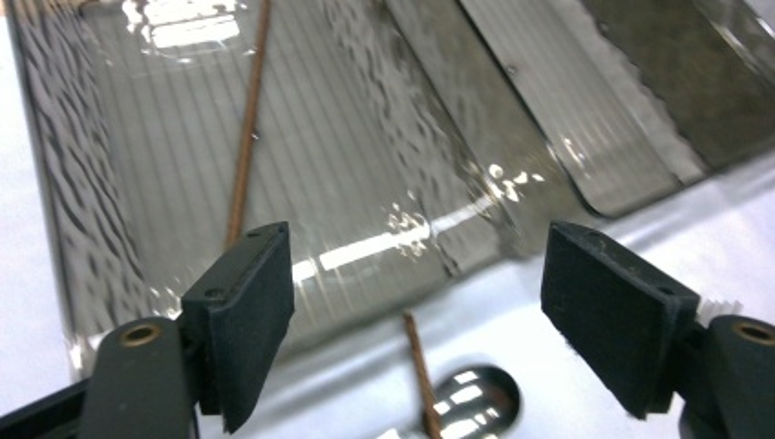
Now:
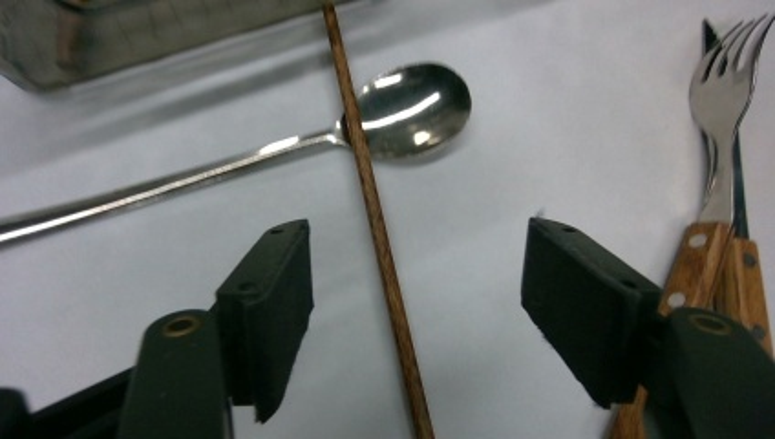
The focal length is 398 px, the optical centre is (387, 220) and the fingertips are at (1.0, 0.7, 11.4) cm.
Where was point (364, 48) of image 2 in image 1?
[435, 340]
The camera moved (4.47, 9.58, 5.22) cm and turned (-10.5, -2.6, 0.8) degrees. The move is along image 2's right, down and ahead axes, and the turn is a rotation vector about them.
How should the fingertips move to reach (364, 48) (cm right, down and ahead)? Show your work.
Same point in image 1: (435, 340)
Lens distortion: small
With the camera's turn undone = (435, 340) rotated by (10.5, 2.6, -0.8) degrees = (452, 264)
Parallax in y = 264 − 48 = 216 px
Pixels from centre = 264 − 220 = 44 px
Depth = (focal length × move down − pixels from centre × move ahead) ÷ parallax = (398 × 9.58 − 44 × 5.22) ÷ 216 = (3812.84 − 229.68) ÷ 216 = 3583.16 ÷ 216 = 16.6 cm
Right of the camera = (x − centre x) × depth ÷ focal length = (364 − 387) × 16.6 ÷ 398 = -1.0 cm
Down from the camera = (y − centre y) × depth ÷ focal length = (48 − 220) × 16.6 ÷ 398 = -7.2 cm
From the fingertips = (right, down, depth) − fingertips = (-1.0, -7.2, 16.6) − (1.0, 0.7, 11.4) = (-2.0, -7.9, 5.2) cm
Between the fingers? no
